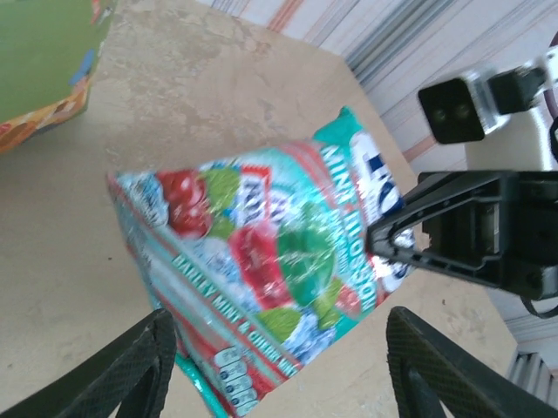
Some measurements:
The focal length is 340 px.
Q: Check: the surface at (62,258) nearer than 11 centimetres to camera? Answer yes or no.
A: no
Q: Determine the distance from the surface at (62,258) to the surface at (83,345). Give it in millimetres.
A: Just about 60 millimetres.
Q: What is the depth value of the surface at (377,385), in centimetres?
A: Estimated at 35.3 centimetres.
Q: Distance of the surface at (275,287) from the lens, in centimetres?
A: Roughly 15.9 centimetres.
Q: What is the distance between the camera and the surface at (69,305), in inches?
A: 8.6 inches, roughly.
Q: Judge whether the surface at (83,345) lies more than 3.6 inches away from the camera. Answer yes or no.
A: yes
